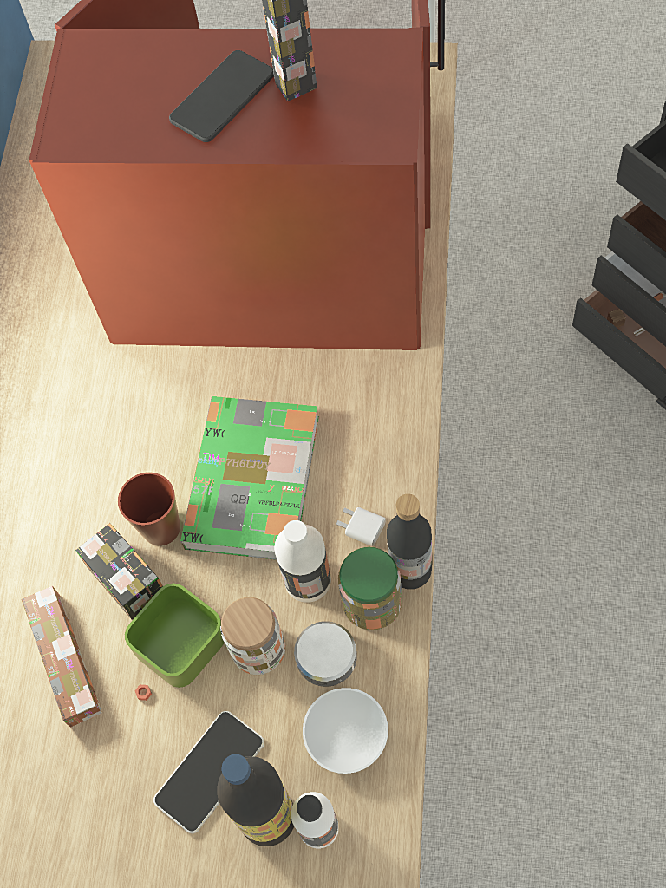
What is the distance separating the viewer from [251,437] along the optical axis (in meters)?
1.86

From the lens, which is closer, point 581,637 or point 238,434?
point 238,434

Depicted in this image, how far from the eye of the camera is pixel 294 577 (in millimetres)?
1681

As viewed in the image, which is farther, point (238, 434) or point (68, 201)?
point (238, 434)

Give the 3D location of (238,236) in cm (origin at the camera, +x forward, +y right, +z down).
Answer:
(170.0, -12.8, -28.4)

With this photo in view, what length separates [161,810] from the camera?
5.404ft

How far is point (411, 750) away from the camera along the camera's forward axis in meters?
1.67

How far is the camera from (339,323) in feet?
6.18

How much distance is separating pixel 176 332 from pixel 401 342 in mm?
351

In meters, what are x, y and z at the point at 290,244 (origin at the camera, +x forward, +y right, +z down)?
(1.709, -0.058, -0.274)

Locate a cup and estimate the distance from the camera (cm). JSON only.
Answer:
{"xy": [150, 506], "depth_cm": 182.6}

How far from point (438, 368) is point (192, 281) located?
0.40 m

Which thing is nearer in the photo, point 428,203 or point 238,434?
point 238,434

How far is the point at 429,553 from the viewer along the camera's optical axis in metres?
1.69

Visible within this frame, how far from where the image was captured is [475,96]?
3.18 meters

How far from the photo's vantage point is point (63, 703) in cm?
168.8

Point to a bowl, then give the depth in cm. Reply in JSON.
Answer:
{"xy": [345, 730], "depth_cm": 168.0}

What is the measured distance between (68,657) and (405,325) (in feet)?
2.26

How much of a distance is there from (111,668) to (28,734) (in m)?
0.14
